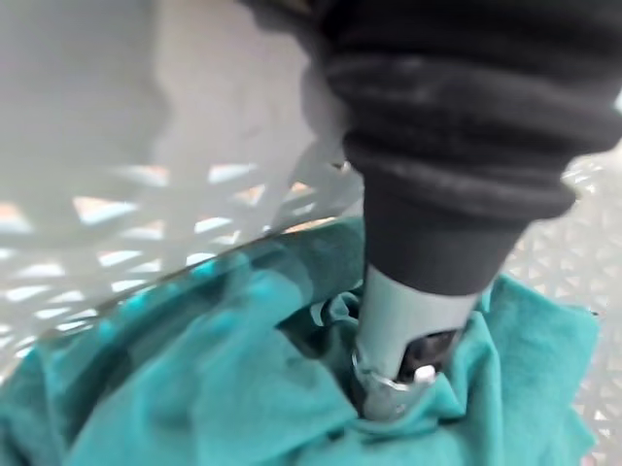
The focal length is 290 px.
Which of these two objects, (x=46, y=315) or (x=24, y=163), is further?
(x=46, y=315)

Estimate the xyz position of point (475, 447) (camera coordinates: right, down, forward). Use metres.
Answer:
(0.049, 0.063, 0.090)

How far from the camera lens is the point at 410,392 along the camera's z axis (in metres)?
0.078

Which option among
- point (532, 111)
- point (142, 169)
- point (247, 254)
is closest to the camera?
point (532, 111)

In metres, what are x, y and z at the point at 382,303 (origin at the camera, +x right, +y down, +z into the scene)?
(0.015, 0.014, 0.068)

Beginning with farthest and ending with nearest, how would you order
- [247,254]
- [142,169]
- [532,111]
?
[247,254], [142,169], [532,111]

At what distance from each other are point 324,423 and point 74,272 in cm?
7.1

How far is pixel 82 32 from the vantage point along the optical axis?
0.042 metres

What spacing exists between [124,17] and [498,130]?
0.058 m

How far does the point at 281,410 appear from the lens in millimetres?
74

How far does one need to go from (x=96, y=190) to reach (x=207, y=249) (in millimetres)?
30

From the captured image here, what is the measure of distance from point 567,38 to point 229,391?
91 millimetres

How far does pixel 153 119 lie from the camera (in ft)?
0.190

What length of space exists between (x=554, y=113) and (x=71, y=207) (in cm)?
9.3

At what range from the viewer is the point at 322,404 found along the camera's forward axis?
0.075 m

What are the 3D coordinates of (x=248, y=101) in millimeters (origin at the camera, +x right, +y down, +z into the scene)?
(-15, -30, 62)

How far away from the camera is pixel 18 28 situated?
38 millimetres

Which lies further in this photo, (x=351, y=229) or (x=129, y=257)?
(x=351, y=229)

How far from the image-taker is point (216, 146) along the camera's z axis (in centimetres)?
6.6

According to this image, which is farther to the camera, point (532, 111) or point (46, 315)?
point (46, 315)

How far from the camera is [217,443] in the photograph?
7.0cm

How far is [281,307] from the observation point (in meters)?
0.082

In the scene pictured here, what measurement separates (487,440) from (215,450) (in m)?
0.081
